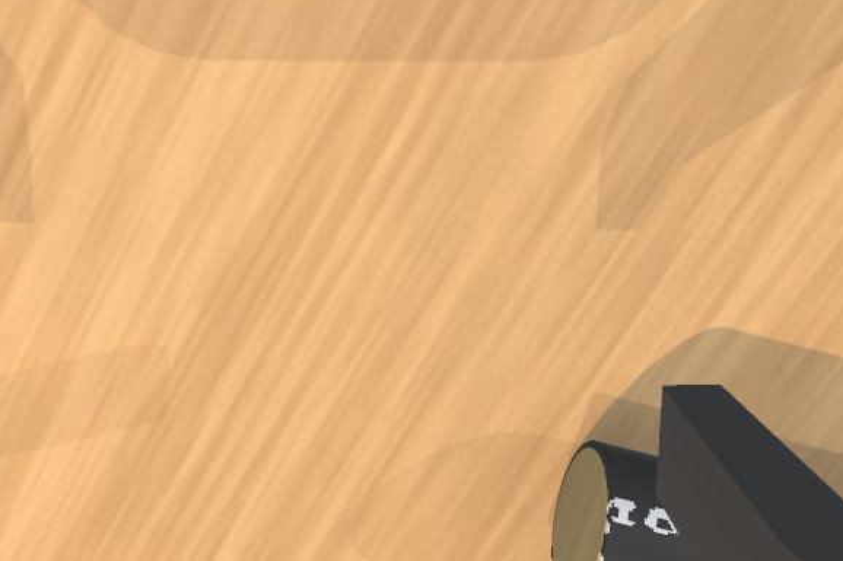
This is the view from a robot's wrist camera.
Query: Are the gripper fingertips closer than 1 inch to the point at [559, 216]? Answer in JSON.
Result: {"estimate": false}
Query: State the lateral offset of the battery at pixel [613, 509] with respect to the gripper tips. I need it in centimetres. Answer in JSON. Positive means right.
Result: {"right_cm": 5}
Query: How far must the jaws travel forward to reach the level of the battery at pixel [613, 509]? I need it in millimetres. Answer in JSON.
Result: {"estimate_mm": 31}
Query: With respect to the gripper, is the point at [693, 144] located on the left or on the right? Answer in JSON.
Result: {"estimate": "right"}
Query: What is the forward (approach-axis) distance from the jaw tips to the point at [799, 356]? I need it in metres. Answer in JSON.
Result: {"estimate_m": 0.05}
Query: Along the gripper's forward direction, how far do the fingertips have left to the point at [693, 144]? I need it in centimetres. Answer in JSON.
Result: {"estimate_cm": 5}
